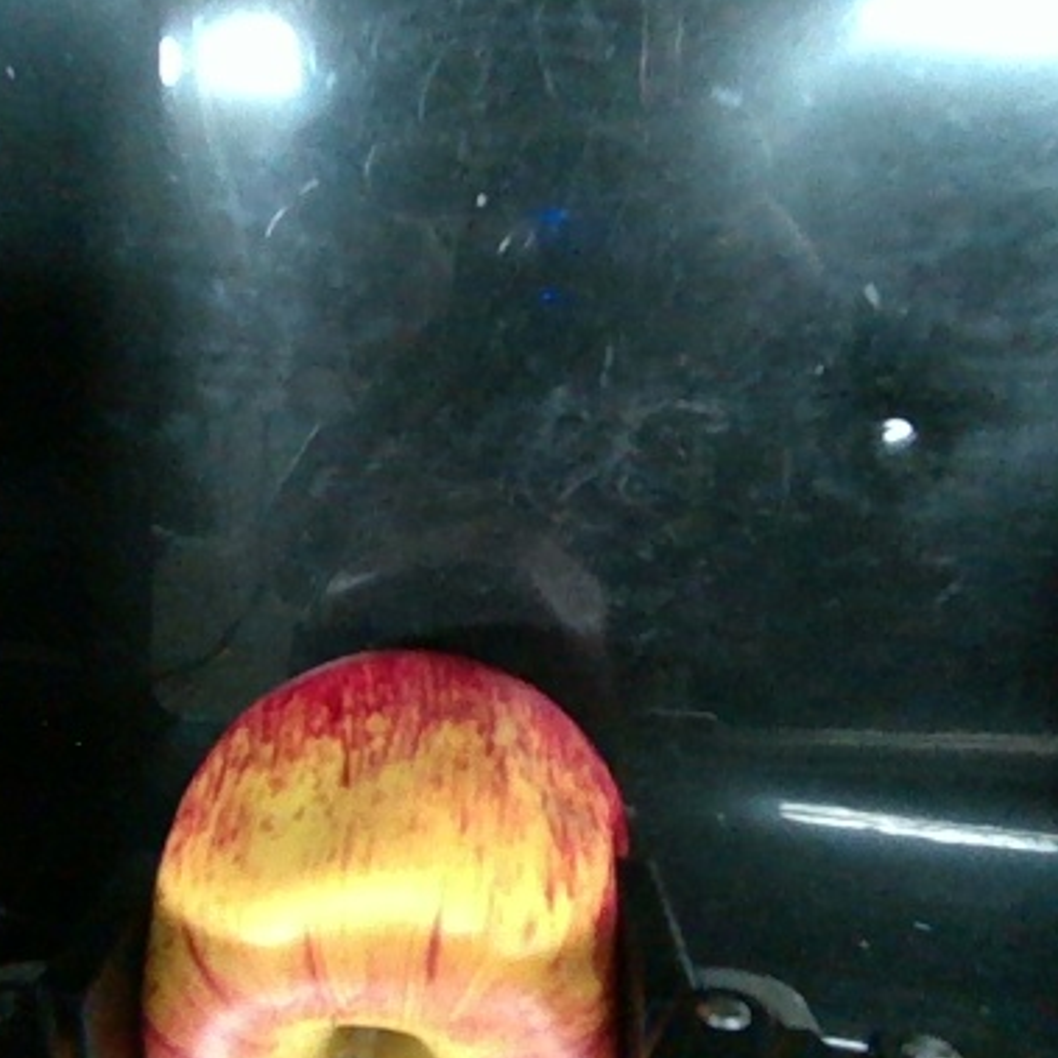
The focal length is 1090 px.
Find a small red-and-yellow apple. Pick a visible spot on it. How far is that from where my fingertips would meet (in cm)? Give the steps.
Where the fingertips would meet: pixel (390, 943), depth ≈ 16.4 cm
Small red-and-yellow apple: pixel (386, 925), depth ≈ 12.4 cm
Ahead = object depth - fingertip depth = 12.4 - 16.4 = -4.0 cm
Right of the fingertips ≈ 0.2 cm
Down from the fingertips ≈ -1.7 cm
Straight-line distance = √(ahead² + right² + down²) = √((-4.0)² + 0.2² + (-1.7)²) = 4.4 cm
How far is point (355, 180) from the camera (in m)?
0.157
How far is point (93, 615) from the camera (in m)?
0.185
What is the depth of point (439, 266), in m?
0.160
